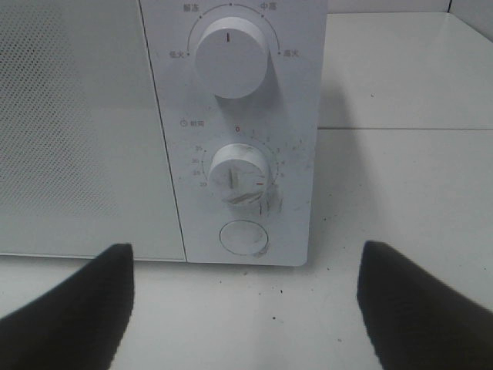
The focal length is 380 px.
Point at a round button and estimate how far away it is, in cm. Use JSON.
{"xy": [244, 237], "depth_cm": 28.3}
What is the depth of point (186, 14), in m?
0.199
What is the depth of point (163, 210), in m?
0.277
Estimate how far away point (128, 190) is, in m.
0.271
